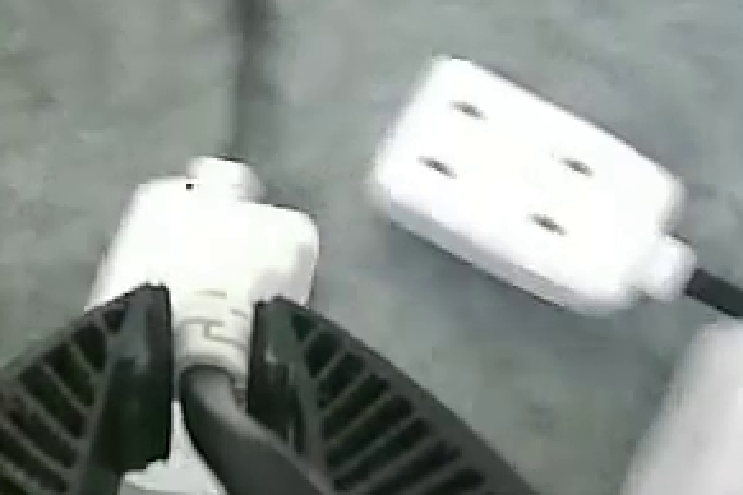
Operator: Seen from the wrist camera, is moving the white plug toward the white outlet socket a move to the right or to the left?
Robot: Right
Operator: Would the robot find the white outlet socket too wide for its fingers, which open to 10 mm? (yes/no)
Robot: Yes
